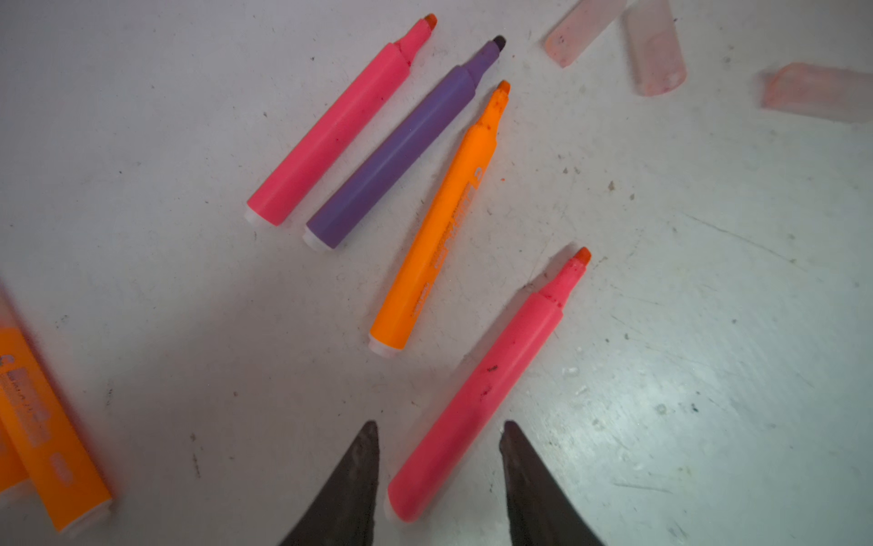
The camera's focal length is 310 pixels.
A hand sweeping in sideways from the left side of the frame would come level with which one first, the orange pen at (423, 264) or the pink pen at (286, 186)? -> The pink pen.
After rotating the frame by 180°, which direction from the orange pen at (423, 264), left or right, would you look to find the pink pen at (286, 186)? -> Right.
